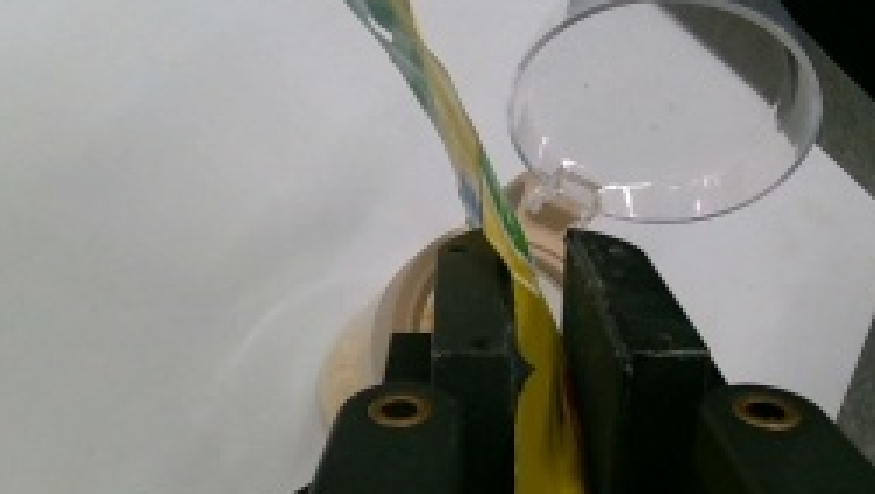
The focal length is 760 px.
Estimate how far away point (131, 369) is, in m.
0.27
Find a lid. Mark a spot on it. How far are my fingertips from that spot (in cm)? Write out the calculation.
Where the fingertips would meet: pixel (526, 297), depth ≈ 11.2 cm
Lid: pixel (663, 89), depth ≈ 19.9 cm
Forward = object depth - fingertip depth = 19.9 - 11.2 = 8.7 cm
Right of the fingertips ≈ 4.4 cm
Down from the fingertips ≈ -5.3 cm
Distance = sqrt(forward^2 + right^2 + down^2) = sqrt(8.7^2 + 4.4^2 + (-5.3)^2) = 11.1 cm
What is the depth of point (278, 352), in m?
0.29
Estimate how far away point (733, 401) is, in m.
0.08
